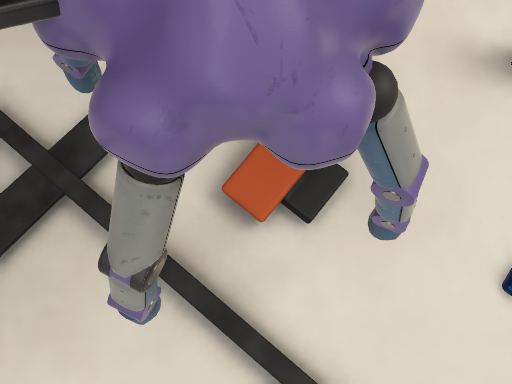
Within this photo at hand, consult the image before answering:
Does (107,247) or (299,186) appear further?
(299,186)

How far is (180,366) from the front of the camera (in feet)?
1.078

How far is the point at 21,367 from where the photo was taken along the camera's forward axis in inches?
12.64

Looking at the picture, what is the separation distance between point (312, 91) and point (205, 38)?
0.031 m

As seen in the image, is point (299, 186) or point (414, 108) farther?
point (414, 108)

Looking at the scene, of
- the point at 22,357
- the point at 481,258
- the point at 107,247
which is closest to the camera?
the point at 107,247

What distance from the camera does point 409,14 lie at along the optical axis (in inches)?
5.27

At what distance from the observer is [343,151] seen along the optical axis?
5.00 inches

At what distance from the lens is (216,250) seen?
35.8 centimetres

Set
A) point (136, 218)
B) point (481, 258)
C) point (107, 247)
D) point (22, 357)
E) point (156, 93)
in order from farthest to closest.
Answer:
point (481, 258) > point (22, 357) > point (107, 247) > point (136, 218) > point (156, 93)

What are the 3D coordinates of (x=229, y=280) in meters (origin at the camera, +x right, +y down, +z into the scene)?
(-0.023, 0.076, 0.351)

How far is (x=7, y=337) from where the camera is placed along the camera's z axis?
32.7cm

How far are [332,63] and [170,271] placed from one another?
26.2 cm

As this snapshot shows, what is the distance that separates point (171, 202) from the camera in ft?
0.492

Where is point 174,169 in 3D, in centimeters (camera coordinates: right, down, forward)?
(-2.4, -0.7, 12.3)

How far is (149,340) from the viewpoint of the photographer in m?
0.333

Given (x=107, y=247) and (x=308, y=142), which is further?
(x=107, y=247)

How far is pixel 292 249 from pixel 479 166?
7.99 inches

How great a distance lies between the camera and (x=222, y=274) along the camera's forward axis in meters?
0.353

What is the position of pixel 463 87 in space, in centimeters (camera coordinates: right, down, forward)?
(21.5, -10.8, 42.6)

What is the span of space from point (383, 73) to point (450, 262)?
0.278 meters

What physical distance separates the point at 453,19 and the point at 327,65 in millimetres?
424

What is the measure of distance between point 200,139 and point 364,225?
28.5cm
